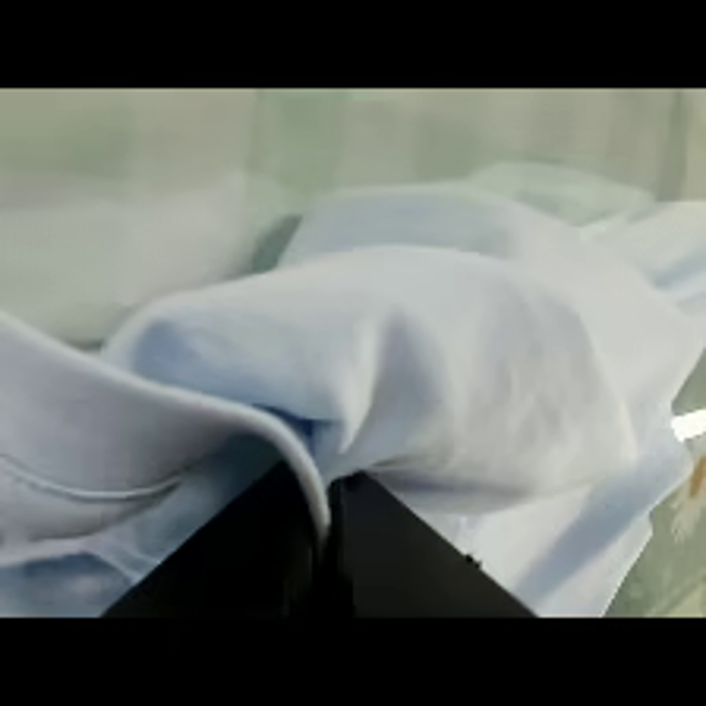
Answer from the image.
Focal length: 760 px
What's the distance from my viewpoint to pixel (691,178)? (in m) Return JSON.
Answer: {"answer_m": 0.486}
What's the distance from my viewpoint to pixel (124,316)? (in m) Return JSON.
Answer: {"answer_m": 0.198}
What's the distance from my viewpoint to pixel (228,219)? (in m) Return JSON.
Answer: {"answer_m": 0.218}
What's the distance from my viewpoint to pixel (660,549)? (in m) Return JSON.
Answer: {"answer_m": 0.615}
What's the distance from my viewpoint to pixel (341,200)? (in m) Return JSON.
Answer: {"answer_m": 0.250}
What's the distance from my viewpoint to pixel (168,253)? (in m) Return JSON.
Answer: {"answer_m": 0.205}
